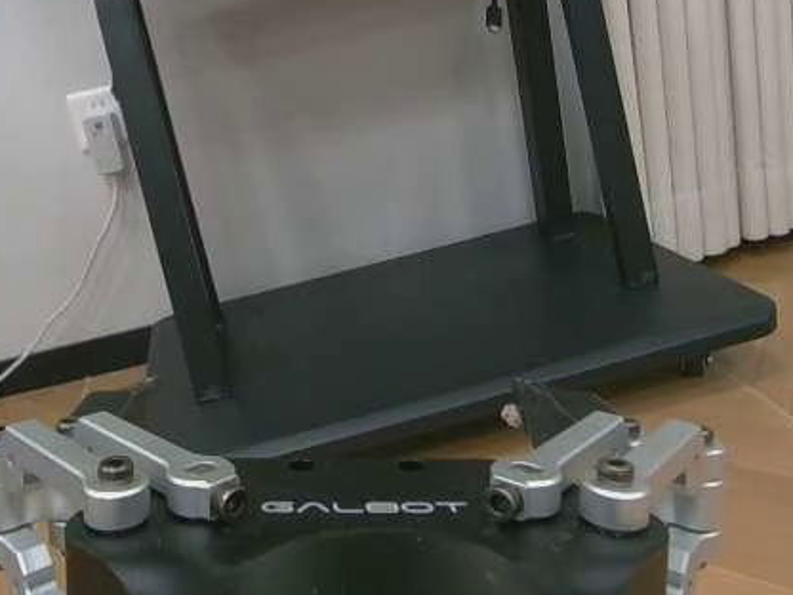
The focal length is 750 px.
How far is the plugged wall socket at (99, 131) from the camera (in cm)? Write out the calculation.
Actual size ~ 12.6 cm
Edge pixels: (89, 89), (111, 174)
Size in pixels = sqrt((111 - 89)**2 + (174 - 89)**2) = 88 px
Depth = focal length * actual size / size in pixels = 750 * 12.6 / 88 = 107.4 cm
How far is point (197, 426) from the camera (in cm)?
80.4
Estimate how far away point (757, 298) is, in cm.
80.5
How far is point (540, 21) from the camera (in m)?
1.001
